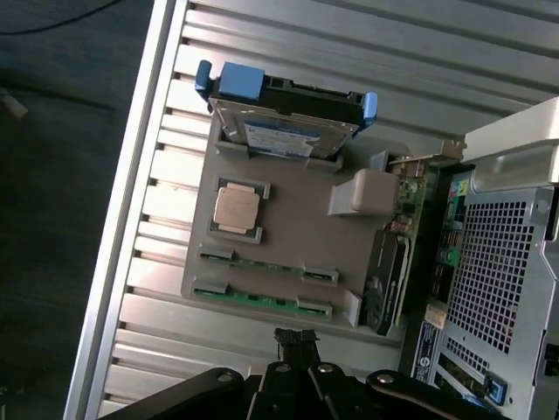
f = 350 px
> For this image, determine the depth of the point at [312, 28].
approximately 38.3 centimeters
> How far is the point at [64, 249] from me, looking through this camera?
approximately 120.2 centimeters
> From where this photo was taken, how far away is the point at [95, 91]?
approximately 121.9 centimeters
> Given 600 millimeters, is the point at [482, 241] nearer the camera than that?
yes
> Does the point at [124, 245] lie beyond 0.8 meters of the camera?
no
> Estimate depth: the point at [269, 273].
approximately 36.8 centimeters
